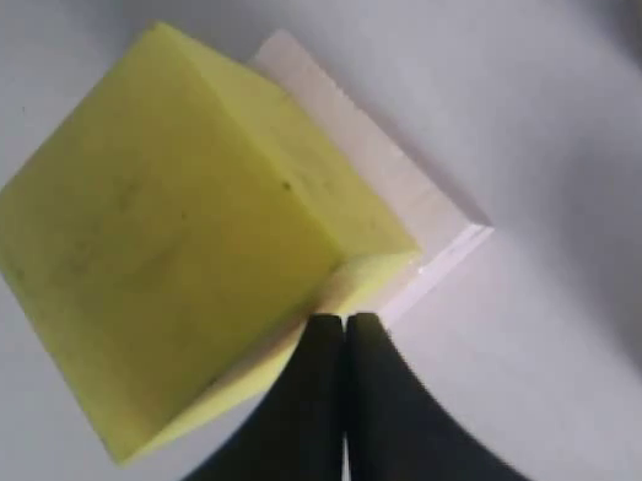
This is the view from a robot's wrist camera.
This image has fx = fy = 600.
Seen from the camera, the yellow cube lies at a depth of 116 millimeters.
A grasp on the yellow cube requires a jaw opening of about 79 millimeters.
